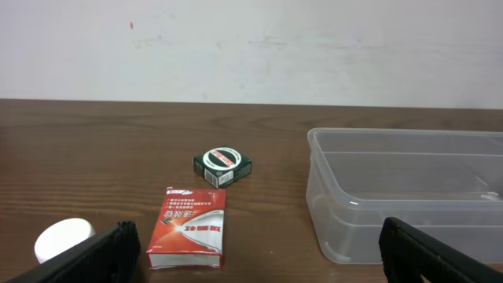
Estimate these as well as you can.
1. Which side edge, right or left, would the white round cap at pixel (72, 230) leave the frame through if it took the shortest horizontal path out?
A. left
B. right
A. left
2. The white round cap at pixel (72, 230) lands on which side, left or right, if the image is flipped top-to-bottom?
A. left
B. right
A. left
